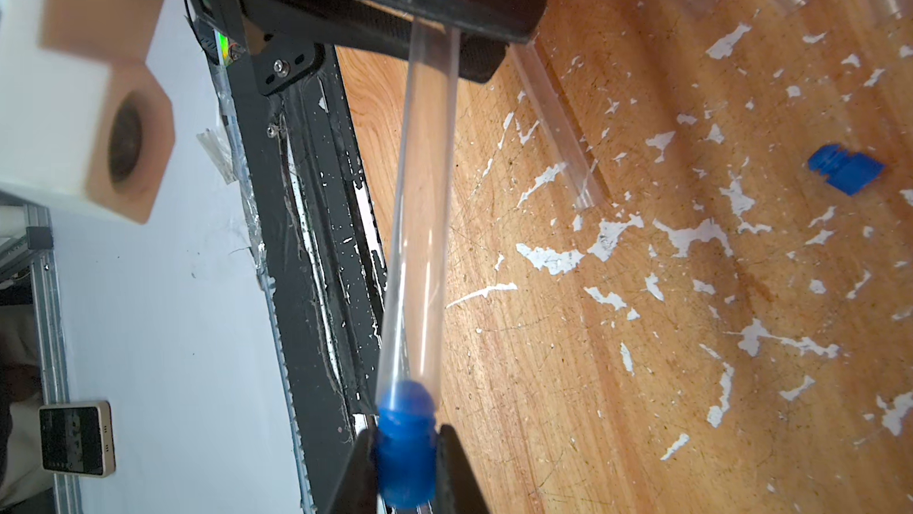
the blue stopper real width (centimeters) = 1.3
